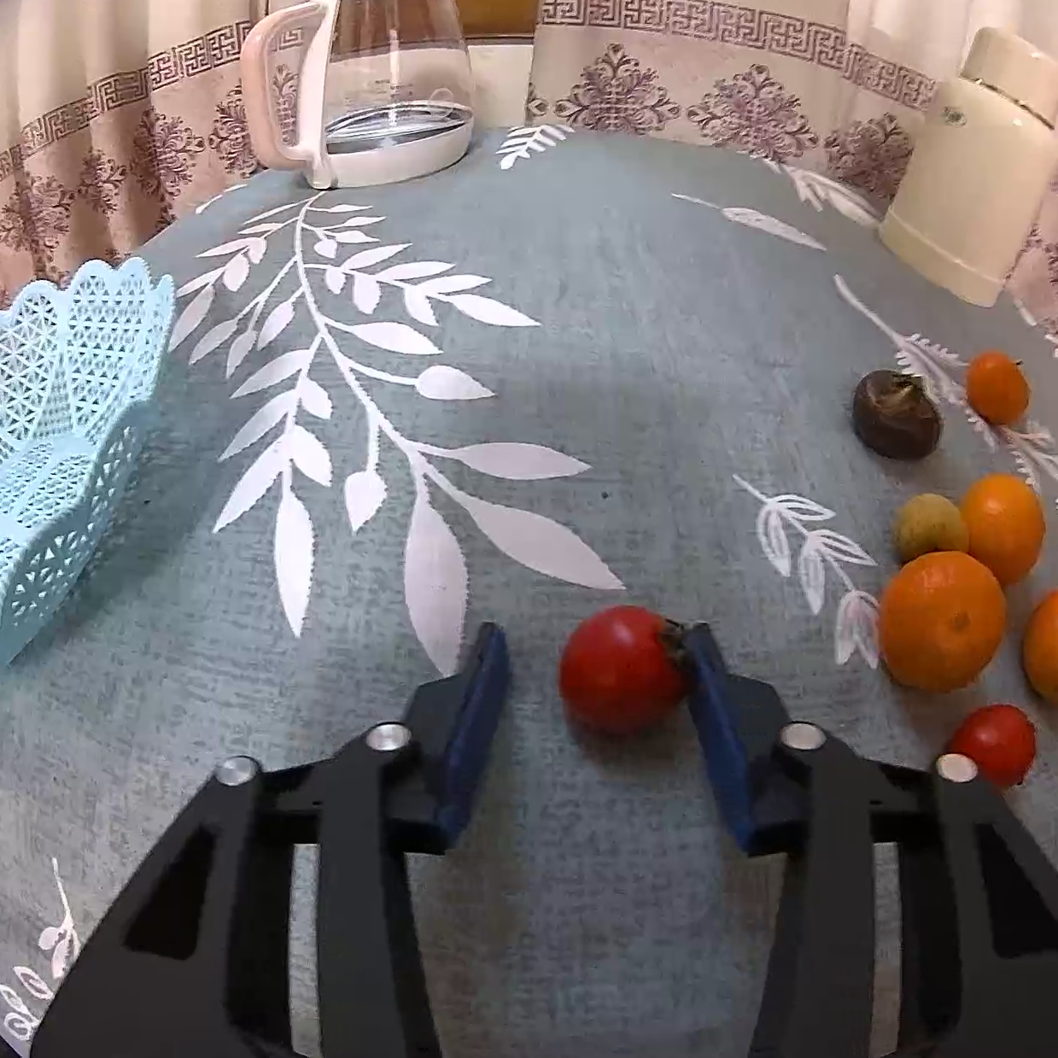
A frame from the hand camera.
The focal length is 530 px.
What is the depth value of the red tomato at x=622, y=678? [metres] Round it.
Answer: 0.10 metres
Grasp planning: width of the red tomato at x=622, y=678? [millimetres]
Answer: 26 millimetres
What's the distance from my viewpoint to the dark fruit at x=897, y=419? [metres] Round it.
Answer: 0.18 metres
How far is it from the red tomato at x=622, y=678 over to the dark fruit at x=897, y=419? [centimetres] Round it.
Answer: 15 centimetres
